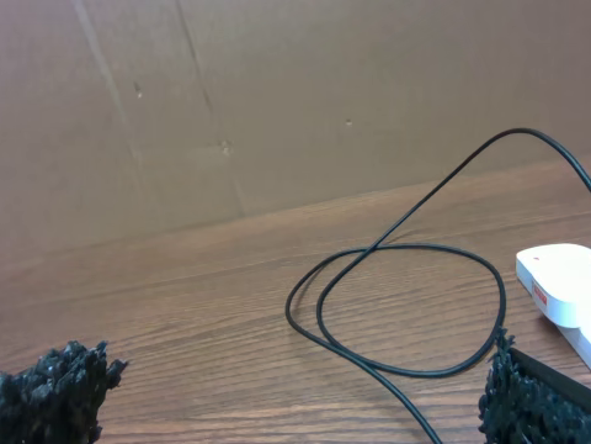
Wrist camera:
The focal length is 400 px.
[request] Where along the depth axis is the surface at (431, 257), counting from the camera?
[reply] 434 mm
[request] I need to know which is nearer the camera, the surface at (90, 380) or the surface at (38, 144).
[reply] The surface at (90, 380)
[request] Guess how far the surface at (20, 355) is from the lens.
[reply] 459 mm
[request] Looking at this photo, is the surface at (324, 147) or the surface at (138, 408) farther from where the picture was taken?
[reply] The surface at (324, 147)
